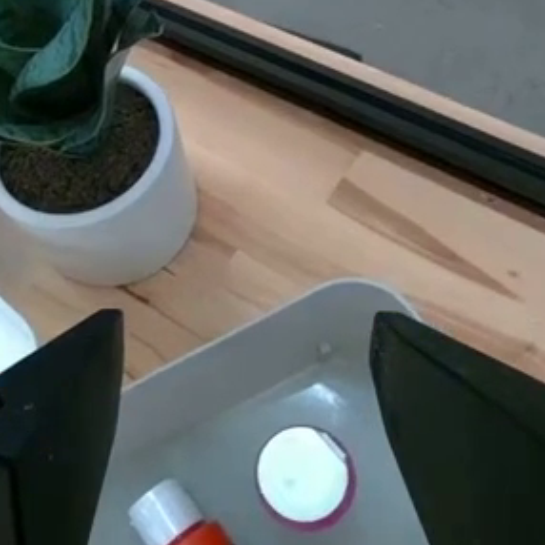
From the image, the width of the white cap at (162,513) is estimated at 2.4 centimetres.
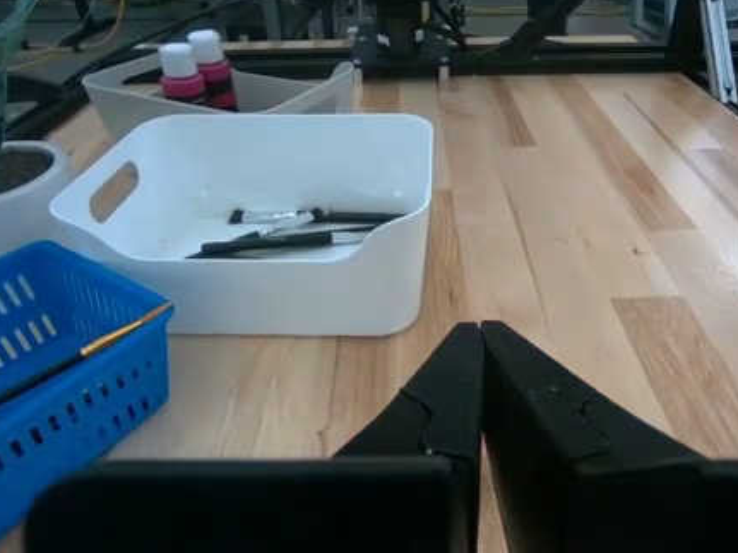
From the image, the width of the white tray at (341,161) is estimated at 18.0 centimetres.
